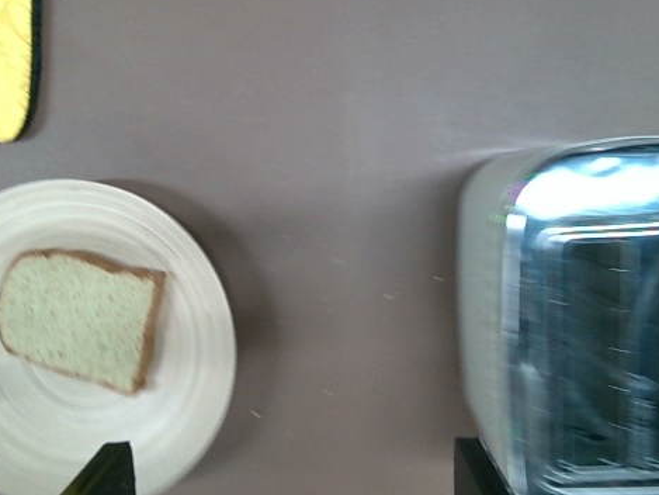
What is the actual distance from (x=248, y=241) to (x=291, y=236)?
0.041 metres

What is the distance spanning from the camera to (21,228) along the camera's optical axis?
48.3cm

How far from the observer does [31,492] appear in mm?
510

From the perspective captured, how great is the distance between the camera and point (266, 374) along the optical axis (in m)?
0.519

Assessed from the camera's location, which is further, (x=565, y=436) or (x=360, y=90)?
(x=360, y=90)

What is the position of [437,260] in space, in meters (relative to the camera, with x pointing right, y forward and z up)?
(0.098, 0.493, -0.012)

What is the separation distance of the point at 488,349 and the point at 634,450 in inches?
4.07

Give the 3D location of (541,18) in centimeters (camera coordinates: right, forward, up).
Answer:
(18.1, 46.2, 19.5)

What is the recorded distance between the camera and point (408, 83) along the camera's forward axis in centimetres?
47.7

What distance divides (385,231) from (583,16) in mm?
248

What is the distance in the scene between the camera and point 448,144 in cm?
48.0

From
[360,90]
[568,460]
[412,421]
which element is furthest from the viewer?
[412,421]

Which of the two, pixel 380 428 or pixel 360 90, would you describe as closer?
pixel 360 90

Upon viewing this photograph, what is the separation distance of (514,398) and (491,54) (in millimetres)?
297

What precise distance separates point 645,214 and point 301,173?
0.929 ft

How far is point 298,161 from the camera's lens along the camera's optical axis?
49.2 centimetres

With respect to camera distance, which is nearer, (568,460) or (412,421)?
(568,460)

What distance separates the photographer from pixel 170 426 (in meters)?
0.501

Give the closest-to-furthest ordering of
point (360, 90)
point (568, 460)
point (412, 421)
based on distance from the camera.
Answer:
point (568, 460)
point (360, 90)
point (412, 421)

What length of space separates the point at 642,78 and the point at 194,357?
46.2 centimetres

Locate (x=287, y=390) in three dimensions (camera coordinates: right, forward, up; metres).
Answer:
(-0.040, 0.519, -0.136)

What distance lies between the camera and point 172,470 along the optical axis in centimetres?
49.8

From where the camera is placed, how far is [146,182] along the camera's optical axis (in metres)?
0.505
